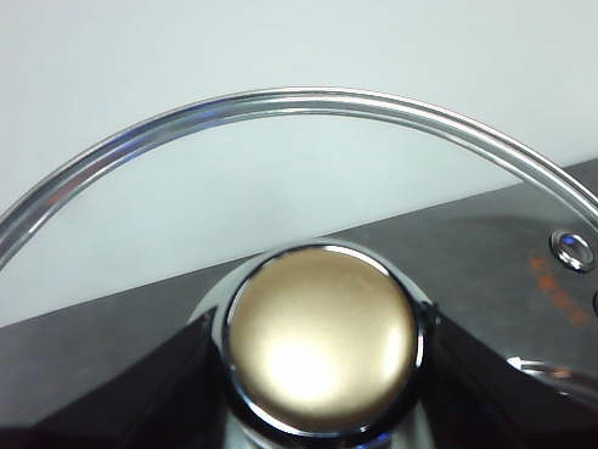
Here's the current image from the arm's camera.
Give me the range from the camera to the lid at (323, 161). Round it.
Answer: about 80 centimetres
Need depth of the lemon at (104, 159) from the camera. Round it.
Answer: not found
